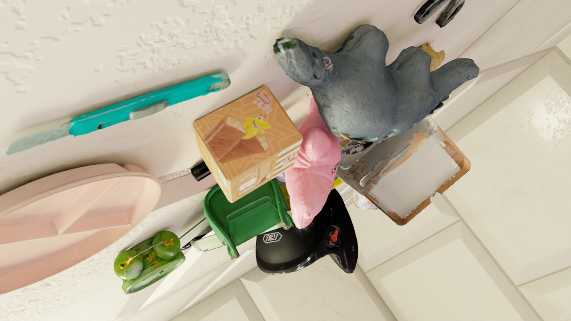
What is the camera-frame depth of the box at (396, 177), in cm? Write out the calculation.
Edges: (359, 193), (438, 126)
Physical size across the view ≈ 18.3 cm
Apparent size = √((438 − 359)² + (193 − 126)²) = 104 px
Focal length ≈ 410 px
Depth = focal length × physical size ÷ apparent size = 410 × 18.3 ÷ 104 = 72.1 cm
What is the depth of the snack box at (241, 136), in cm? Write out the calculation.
Edges: (205, 164), (288, 115)
Physical size across the view ≈ 11.1 cm
Apparent size = √((288 − 205)² + (164 − 115)²) = 96 px
Depth = focal length × physical size ÷ apparent size = 410 × 11.1 ÷ 96 = 47.4 cm
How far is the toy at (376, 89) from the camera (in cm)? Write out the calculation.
Edges: (273, 45), (478, 72)
Physical size across the view ≈ 25.7 cm
Apparent size = √((478 − 273)² + (72 − 45)²) = 207 px
Depth = focal length × physical size ÷ apparent size = 410 × 25.7 ÷ 207 = 50.9 cm
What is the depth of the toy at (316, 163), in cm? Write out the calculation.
Edges: (313, 99), (300, 228)
Physical size across the view ≈ 18.2 cm
Apparent size = √((313 − 300)² + (228 − 99)²) = 130 px
Depth = focal length × physical size ÷ apparent size = 410 × 18.2 ÷ 130 = 57.4 cm
